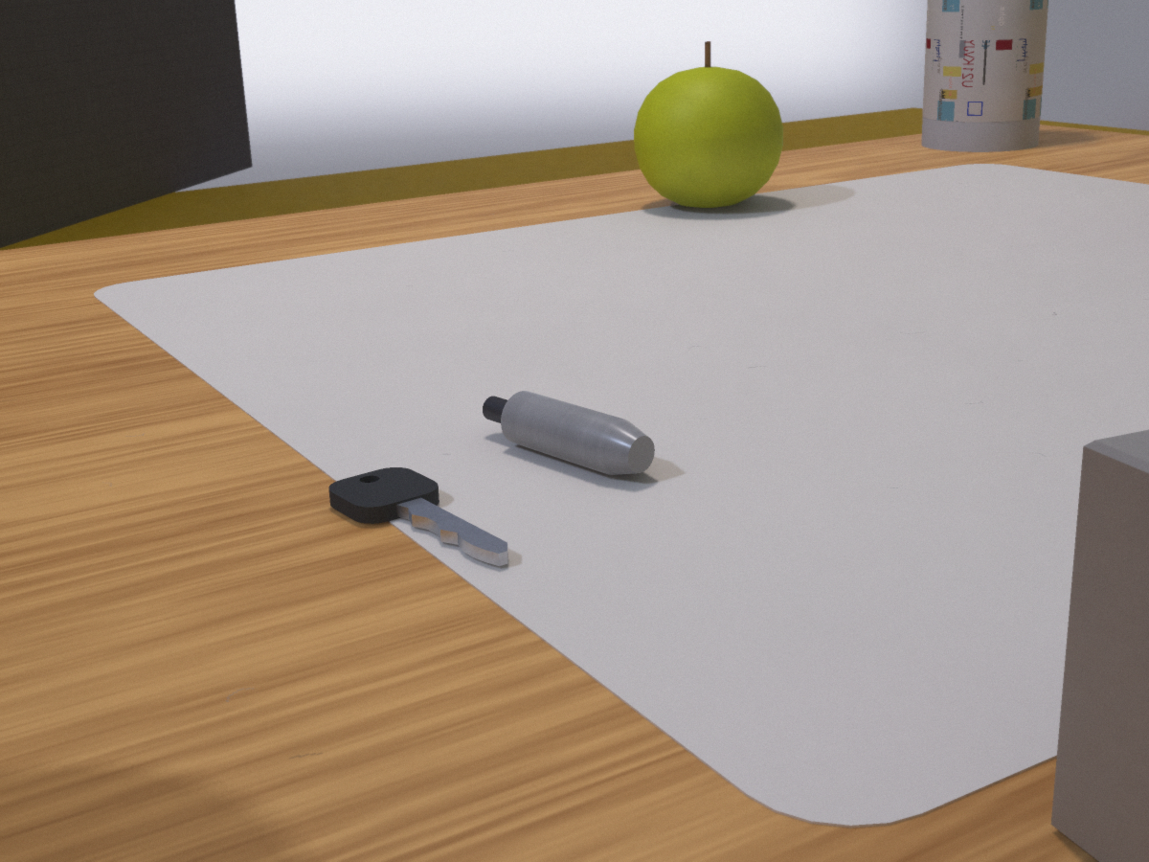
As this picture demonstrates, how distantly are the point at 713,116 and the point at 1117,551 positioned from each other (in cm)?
42.3

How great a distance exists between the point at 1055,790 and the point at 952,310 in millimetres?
261

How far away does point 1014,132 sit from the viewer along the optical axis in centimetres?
71.7

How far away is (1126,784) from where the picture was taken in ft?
0.521

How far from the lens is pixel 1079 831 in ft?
0.550

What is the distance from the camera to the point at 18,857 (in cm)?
17.4

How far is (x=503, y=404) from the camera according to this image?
31.4 cm

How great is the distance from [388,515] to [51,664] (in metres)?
0.071

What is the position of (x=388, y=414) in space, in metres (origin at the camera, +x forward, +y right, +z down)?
(0.338, -0.044, -0.004)

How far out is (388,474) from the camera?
288mm

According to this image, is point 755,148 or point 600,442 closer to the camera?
point 600,442

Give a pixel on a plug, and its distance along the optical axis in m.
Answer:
[572,433], 0.293 m

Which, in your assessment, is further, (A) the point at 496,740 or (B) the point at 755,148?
(B) the point at 755,148

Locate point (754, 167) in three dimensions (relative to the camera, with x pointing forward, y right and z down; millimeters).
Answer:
(565, 71, -105)

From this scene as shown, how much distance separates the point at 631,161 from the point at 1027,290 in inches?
187.20

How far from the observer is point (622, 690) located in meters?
0.208

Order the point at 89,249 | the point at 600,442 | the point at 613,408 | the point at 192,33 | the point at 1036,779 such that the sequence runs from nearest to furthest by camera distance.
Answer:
1. the point at 1036,779
2. the point at 600,442
3. the point at 613,408
4. the point at 89,249
5. the point at 192,33

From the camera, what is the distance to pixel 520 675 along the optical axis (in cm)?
21.4
